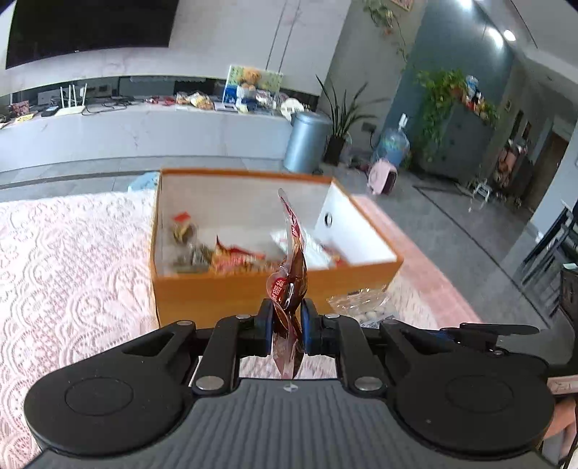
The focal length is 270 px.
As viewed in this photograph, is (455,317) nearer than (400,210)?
Yes

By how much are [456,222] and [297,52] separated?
1820 millimetres

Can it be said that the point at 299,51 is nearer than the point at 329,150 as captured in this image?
Yes

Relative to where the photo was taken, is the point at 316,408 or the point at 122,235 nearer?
the point at 316,408

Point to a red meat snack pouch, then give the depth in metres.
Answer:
(291,274), 0.141 metres

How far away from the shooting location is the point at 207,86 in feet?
5.149

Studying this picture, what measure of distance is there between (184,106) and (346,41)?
1310mm

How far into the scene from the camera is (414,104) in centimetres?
216.9

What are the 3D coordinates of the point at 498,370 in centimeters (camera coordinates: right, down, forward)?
(5.9, 3.6, 5.2)

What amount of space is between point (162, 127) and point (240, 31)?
81.0 centimetres

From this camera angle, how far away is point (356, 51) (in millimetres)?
1696

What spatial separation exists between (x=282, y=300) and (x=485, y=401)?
104 millimetres

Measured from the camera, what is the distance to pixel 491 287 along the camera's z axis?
1.334 m

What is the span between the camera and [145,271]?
33.7 cm

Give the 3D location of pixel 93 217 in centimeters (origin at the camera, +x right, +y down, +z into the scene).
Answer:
(-34.8, -4.1, 38.2)

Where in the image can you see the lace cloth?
[72, 253]

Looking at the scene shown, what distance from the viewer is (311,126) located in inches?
60.97

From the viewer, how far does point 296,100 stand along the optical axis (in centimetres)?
168.5

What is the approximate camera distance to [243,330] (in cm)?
9.8
